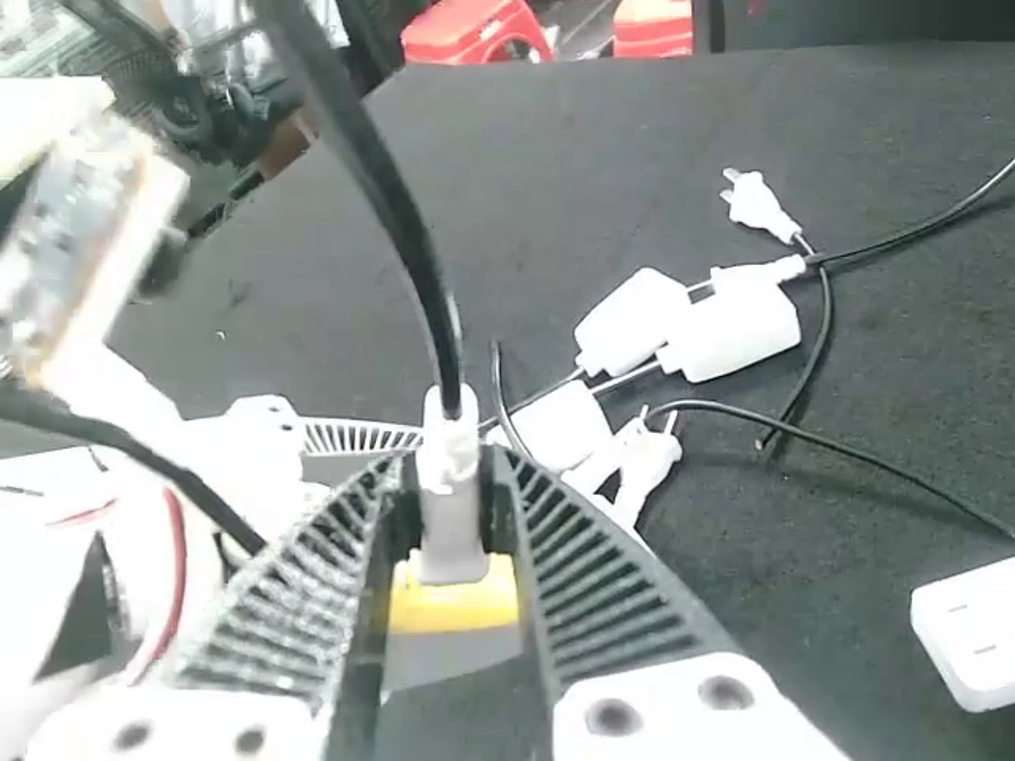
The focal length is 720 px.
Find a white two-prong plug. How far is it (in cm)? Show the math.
Location: (448, 493)
Endpoints: (419, 485), (480, 483)
Span in the image = sqrt((480 - 419)^2 + (485 - 483)^2) = 61 px
Actual span ≈ 1.0 cm
Depth = focal length * actual span / span in the image = 720 * 1.0 / 61 = 11.8 cm
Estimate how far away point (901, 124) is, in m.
0.37
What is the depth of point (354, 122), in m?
0.08
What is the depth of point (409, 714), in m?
0.26
